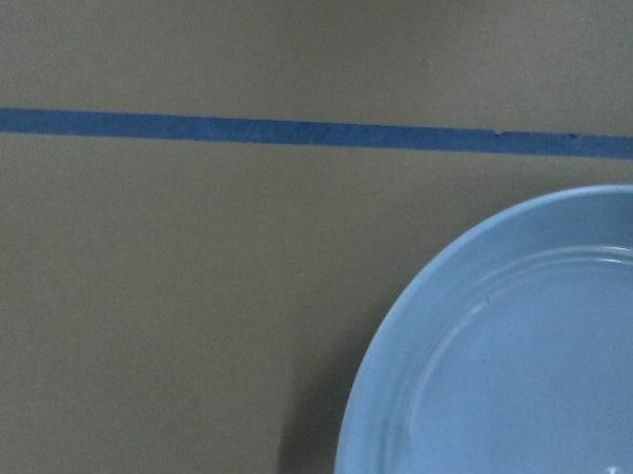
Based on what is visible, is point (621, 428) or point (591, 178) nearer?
point (621, 428)

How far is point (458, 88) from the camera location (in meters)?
0.197

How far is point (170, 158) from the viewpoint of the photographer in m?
0.186

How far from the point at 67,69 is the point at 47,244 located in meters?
0.069

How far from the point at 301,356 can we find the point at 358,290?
31 mm

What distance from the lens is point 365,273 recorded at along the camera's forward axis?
181 millimetres

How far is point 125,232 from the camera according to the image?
18.0cm

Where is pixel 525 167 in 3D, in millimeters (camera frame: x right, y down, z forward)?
(82, -27, 192)

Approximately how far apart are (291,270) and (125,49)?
10.9 cm

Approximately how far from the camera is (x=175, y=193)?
183 millimetres

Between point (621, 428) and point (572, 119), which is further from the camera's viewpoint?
point (572, 119)

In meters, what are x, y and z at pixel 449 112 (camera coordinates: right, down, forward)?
(0.053, -0.050, 0.195)

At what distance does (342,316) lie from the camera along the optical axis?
0.178 meters

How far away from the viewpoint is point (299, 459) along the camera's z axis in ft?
0.554

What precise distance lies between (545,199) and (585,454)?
0.296 ft

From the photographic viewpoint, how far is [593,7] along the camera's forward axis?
20.7 cm

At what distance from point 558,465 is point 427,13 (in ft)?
0.588

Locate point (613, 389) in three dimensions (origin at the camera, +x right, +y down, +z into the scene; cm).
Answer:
(10.5, 5.4, 17.2)

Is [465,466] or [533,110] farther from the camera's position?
[533,110]

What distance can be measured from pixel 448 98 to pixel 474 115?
1.2cm

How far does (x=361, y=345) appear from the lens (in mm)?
177
